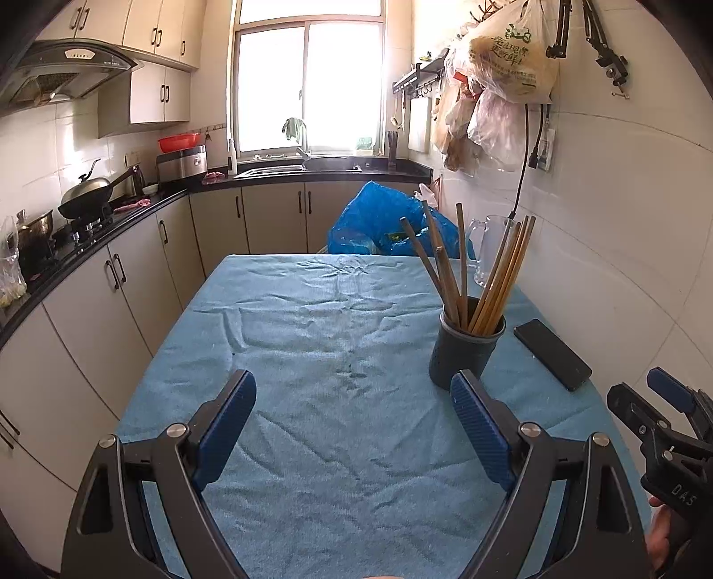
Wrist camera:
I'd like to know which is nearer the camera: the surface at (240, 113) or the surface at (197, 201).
surface at (197, 201)
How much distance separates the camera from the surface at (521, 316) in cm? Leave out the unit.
47
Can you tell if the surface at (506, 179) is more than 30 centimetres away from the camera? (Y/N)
Y
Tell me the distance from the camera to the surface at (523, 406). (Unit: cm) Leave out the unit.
30
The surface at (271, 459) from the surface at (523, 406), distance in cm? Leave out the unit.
32
